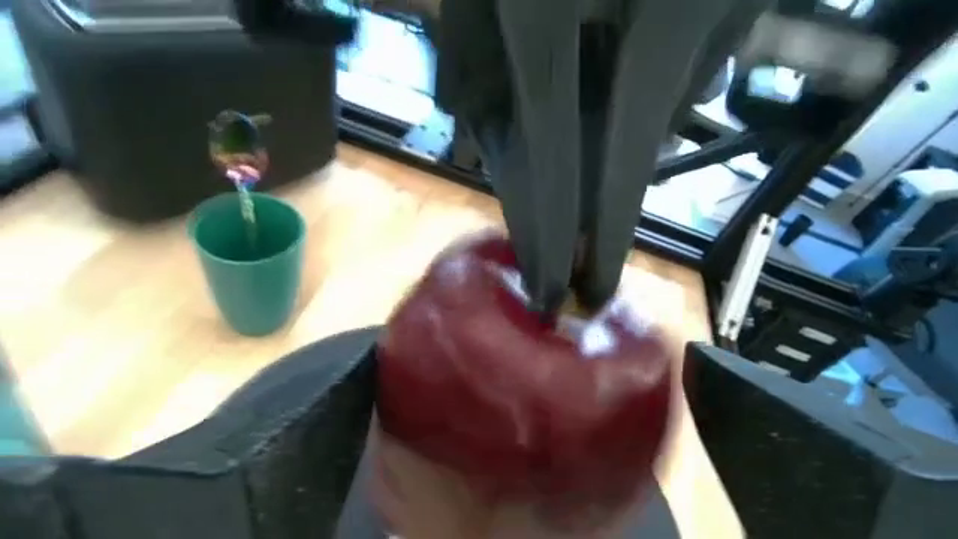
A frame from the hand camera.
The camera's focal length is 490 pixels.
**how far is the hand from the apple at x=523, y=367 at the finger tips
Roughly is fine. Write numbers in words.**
nineteen millimetres

